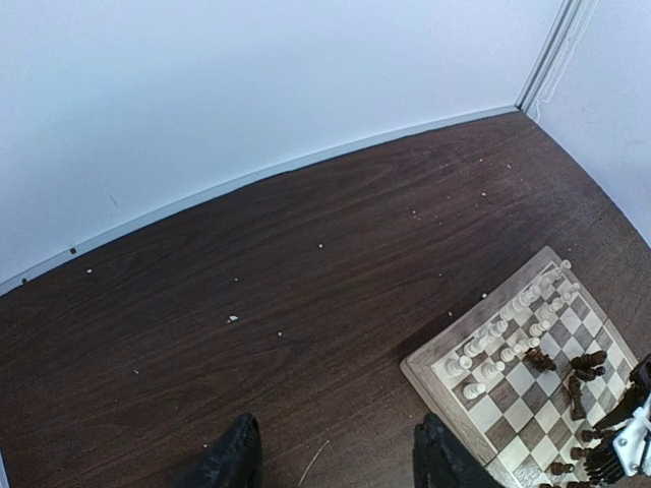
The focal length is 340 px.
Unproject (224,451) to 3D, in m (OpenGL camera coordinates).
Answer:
(-0.026, -0.047, -0.070)

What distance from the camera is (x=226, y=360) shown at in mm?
337

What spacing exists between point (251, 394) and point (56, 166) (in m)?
0.343

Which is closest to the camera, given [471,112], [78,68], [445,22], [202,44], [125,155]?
[78,68]

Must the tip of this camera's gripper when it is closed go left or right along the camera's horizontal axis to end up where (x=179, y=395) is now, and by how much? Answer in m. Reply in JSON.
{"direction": "left", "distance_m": 0.162}

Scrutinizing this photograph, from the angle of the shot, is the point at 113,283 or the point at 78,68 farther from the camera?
the point at 113,283

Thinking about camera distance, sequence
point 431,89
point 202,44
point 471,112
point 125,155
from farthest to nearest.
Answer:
point 471,112 > point 431,89 > point 125,155 > point 202,44

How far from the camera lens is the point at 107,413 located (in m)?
0.285

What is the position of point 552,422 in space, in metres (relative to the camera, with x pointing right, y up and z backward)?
(0.245, -0.190, -0.300)

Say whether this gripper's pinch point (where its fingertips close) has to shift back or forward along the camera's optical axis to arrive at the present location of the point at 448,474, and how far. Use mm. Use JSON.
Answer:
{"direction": "back", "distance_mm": 30}

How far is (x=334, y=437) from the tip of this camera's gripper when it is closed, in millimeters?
250

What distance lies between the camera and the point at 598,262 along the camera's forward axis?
1.518 feet

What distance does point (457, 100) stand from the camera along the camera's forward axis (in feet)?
1.964

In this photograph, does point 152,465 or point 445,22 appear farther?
point 445,22

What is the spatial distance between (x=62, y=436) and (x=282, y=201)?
0.407 metres

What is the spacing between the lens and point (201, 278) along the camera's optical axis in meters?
0.384

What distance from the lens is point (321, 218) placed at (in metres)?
0.448

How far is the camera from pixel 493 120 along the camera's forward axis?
2.092 feet

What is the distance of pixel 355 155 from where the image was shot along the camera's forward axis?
522 mm

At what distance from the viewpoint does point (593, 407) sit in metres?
0.309

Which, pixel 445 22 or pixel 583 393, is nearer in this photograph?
pixel 583 393

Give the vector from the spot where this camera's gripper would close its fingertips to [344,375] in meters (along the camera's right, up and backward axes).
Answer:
(0.009, -0.074, -0.249)

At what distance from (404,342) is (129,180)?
15.41 inches

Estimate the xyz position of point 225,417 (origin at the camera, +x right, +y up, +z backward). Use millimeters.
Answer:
(-110, -164, -305)

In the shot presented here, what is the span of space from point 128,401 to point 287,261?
0.246 m

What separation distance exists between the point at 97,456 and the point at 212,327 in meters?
0.201

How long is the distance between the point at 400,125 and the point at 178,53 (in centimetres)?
40.2
